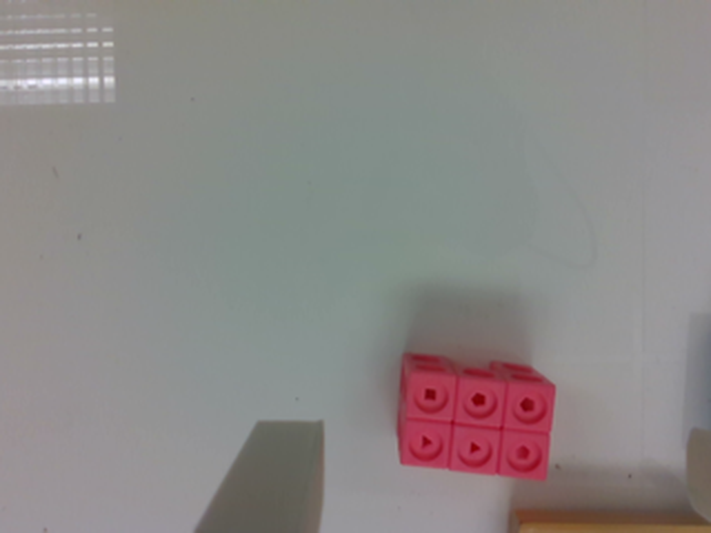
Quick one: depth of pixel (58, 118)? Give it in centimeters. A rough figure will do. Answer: 31
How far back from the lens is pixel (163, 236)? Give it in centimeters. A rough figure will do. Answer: 31
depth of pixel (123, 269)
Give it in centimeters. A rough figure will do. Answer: 31
